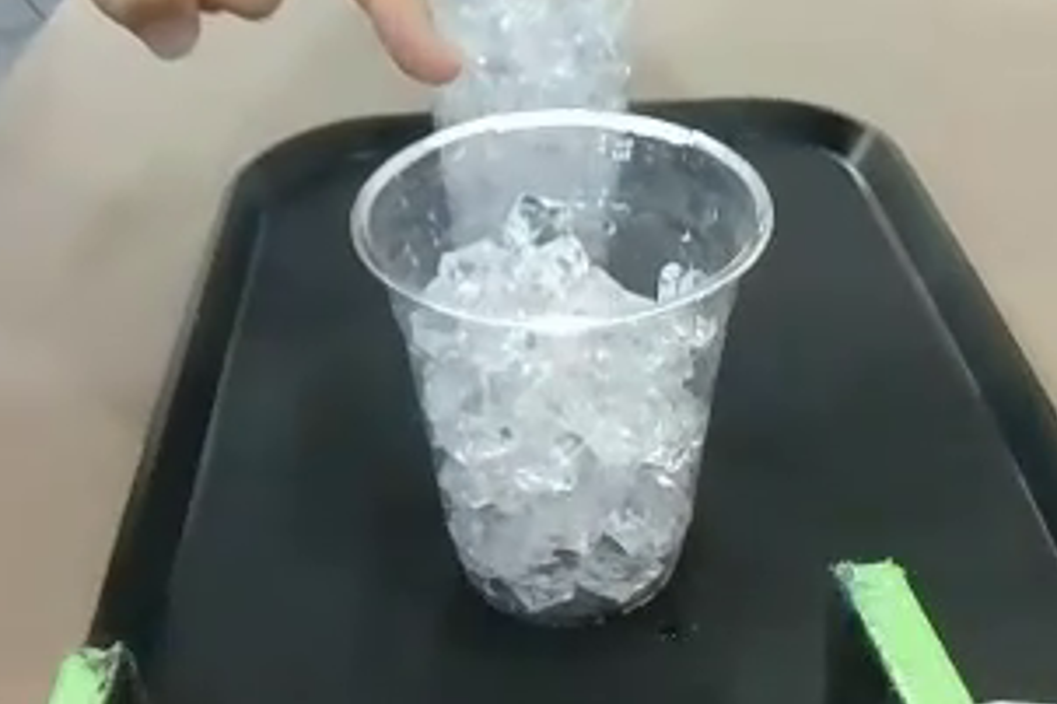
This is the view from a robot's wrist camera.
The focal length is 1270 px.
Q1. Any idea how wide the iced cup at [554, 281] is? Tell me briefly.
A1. I'd put it at 73 mm.

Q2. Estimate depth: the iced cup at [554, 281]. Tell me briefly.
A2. Maybe 297 mm.

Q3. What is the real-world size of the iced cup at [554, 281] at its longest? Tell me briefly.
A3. It's 116 mm long.

